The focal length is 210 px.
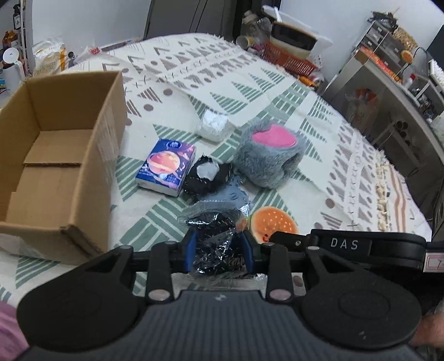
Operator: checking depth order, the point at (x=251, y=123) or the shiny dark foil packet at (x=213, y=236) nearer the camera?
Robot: the shiny dark foil packet at (x=213, y=236)
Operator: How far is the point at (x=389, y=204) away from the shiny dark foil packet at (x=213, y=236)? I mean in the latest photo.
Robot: 48.4cm
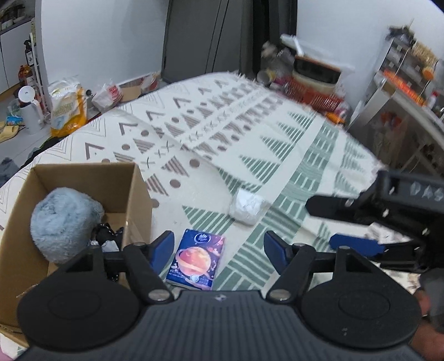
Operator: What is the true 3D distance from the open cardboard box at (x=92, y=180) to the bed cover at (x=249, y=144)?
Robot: 28.9cm
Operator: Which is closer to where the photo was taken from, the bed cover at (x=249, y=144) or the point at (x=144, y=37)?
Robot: the bed cover at (x=249, y=144)
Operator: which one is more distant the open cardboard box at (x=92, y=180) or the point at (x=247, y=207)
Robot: the point at (x=247, y=207)
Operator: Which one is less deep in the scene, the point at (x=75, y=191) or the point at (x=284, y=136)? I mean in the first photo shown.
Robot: the point at (x=75, y=191)
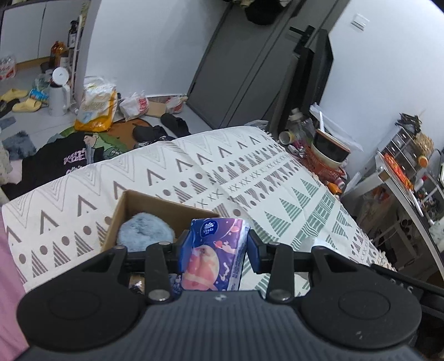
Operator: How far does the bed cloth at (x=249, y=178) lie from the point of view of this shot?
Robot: 55.1cm
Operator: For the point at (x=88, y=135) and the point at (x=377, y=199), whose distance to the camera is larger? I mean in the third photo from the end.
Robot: the point at (x=377, y=199)
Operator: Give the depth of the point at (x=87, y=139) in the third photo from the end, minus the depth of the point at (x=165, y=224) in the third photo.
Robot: -6.5cm
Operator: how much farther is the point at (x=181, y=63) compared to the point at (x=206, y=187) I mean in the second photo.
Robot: 97.8cm
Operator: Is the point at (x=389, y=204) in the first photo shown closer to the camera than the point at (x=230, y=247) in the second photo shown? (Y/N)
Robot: N
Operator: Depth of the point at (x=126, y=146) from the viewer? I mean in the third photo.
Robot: 102.9cm
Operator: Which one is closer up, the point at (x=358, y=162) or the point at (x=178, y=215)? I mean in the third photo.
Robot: the point at (x=178, y=215)
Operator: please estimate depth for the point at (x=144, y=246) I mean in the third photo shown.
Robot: 25.2cm
